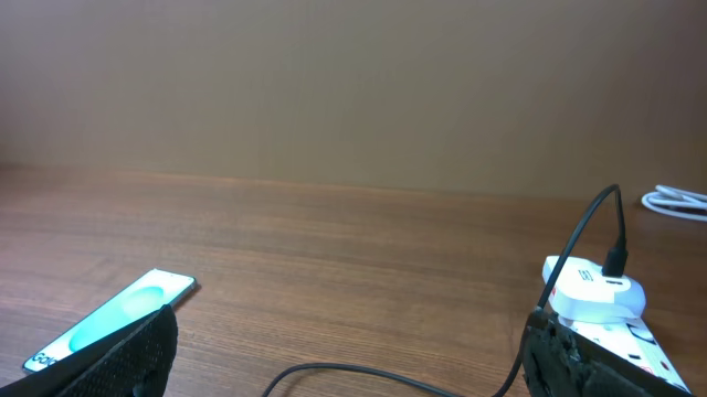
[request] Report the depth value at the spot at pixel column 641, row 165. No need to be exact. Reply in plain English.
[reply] Seen from the camera, the spot at pixel column 641, row 165 lies at a depth of 52 centimeters.
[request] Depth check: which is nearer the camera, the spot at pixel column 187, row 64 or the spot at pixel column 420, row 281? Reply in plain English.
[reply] Of the two, the spot at pixel column 187, row 64 and the spot at pixel column 420, row 281, the one nearest the camera is the spot at pixel column 420, row 281.
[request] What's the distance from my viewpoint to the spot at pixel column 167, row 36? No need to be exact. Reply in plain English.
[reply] The depth at the spot at pixel column 167, row 36 is 60 centimeters.
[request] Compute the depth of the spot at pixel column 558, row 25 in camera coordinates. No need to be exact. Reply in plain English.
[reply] The depth at the spot at pixel column 558, row 25 is 47 centimeters.
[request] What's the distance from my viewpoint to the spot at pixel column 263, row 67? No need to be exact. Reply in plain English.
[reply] The camera is separated from the spot at pixel column 263, row 67 by 59 centimeters.
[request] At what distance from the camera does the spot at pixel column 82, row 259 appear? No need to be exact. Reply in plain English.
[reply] The camera sees the spot at pixel column 82, row 259 at a depth of 45 centimeters.
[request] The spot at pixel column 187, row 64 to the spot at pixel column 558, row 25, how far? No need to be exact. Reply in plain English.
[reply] A string stretched from the spot at pixel column 187, row 64 to the spot at pixel column 558, row 25 would measure 58 centimeters.
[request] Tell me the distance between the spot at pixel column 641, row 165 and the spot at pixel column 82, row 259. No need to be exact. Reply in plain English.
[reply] From the spot at pixel column 641, row 165 to the spot at pixel column 82, row 259 it is 78 centimeters.
